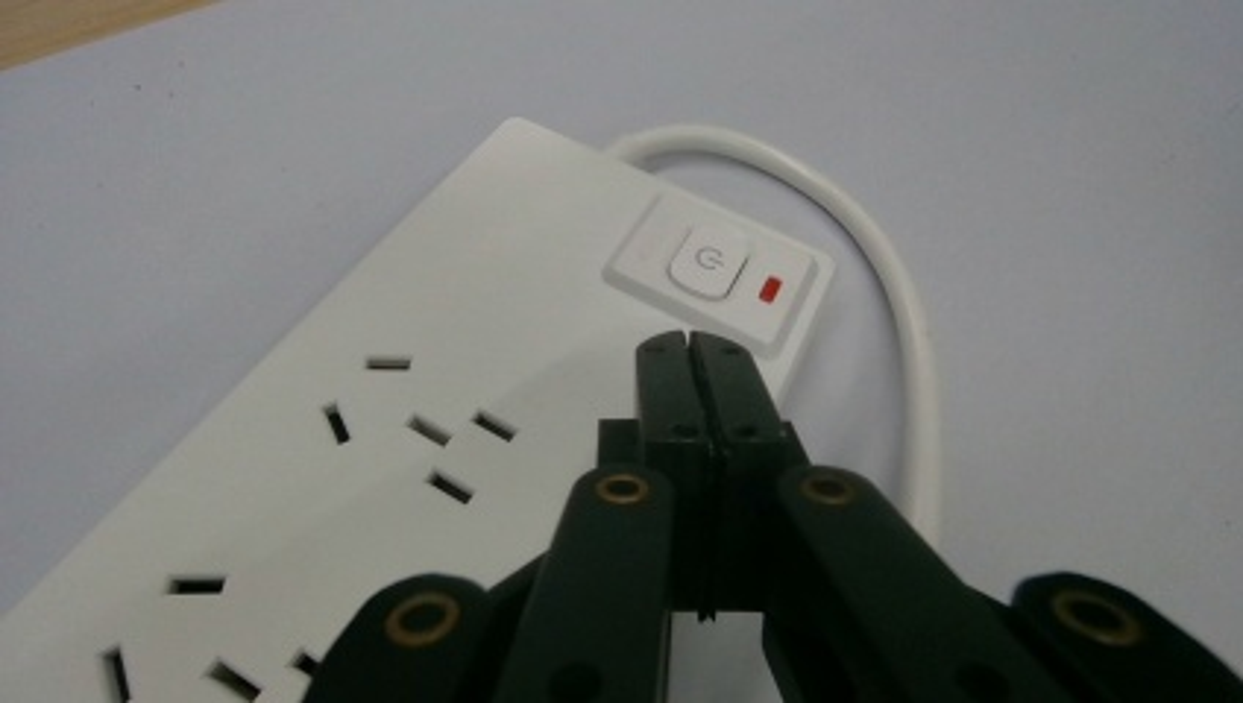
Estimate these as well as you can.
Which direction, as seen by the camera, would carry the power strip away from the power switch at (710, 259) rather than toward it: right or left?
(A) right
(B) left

(B)

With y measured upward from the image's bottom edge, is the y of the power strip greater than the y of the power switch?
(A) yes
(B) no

(B)

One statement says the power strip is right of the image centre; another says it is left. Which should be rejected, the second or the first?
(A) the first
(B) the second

(A)

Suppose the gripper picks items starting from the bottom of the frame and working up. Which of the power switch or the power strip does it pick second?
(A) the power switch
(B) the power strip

(A)

